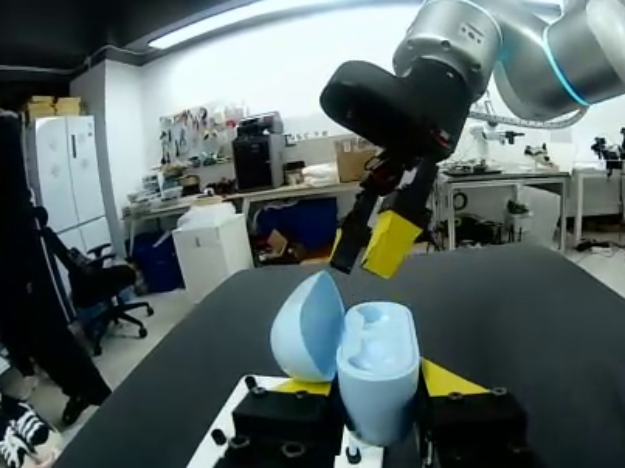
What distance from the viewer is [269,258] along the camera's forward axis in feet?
8.602

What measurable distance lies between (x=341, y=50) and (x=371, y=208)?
120.56 inches

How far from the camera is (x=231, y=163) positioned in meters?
3.298

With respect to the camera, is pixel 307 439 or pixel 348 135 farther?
pixel 348 135

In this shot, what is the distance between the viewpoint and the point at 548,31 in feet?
0.700

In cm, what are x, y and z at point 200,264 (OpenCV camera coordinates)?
(-82.0, 21.2, 228.4)

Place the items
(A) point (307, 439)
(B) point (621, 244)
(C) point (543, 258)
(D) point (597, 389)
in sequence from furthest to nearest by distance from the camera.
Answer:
(B) point (621, 244)
(C) point (543, 258)
(D) point (597, 389)
(A) point (307, 439)

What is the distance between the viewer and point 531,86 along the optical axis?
0.821 ft

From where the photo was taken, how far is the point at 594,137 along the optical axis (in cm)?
221.0

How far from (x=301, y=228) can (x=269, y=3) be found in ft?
6.795

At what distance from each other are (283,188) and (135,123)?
2281 millimetres

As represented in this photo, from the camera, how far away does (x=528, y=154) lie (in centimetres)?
205.6

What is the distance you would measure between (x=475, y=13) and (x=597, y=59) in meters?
0.126

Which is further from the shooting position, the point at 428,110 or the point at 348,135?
the point at 348,135

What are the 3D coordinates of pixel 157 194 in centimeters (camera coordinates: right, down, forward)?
(-168.7, -41.5, 322.8)

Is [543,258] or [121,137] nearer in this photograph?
[543,258]

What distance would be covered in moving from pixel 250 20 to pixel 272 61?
0.601 metres

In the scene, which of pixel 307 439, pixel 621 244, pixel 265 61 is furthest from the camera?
pixel 265 61

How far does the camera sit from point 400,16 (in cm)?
259.2

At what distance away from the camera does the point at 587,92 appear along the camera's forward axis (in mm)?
206

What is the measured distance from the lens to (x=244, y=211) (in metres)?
2.845

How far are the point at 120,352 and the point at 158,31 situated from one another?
316.8 cm

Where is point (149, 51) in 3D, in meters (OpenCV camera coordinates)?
(-2.170, -2.211, 3.277)
